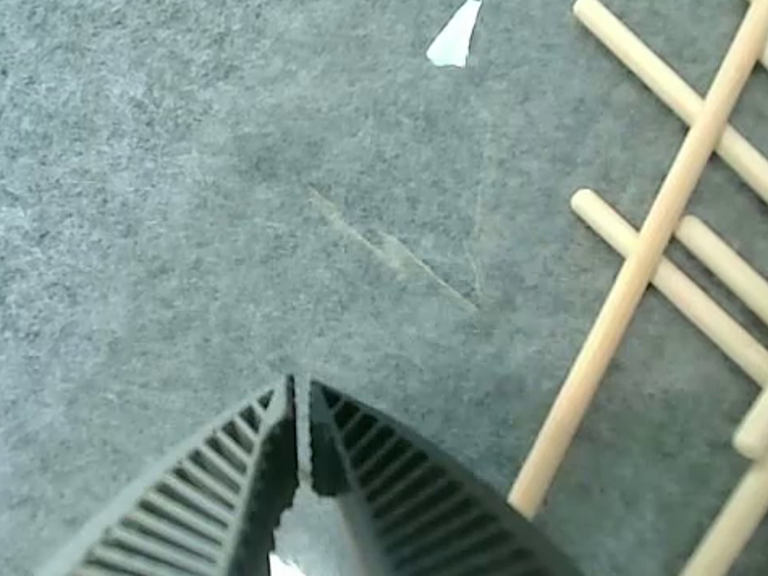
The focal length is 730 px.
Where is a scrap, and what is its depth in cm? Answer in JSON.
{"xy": [455, 34], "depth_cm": 14.9}
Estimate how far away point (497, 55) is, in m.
0.15
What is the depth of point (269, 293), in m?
0.15
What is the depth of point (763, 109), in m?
0.14
